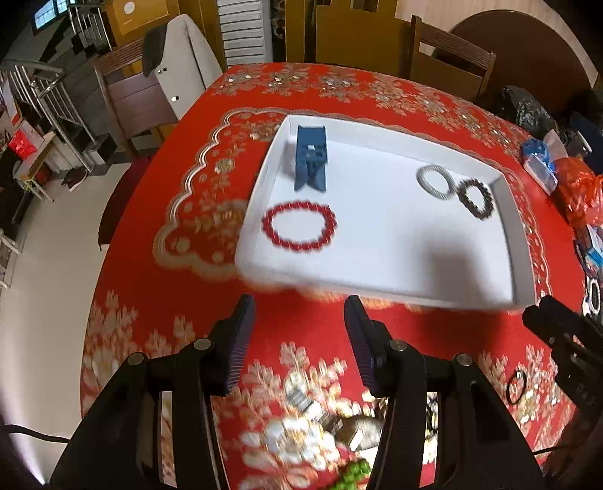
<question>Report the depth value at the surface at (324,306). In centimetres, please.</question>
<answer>19.8</answer>
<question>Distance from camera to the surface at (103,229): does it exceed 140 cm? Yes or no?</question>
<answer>no</answer>
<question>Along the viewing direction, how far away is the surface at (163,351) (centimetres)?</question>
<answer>17.5</answer>
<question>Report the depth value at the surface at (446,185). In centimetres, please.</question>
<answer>25.8</answer>
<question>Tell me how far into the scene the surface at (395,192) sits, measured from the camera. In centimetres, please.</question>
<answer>24.9</answer>
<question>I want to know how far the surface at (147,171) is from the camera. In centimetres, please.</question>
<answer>27.1</answer>
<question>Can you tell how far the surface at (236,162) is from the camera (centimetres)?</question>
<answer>27.0</answer>
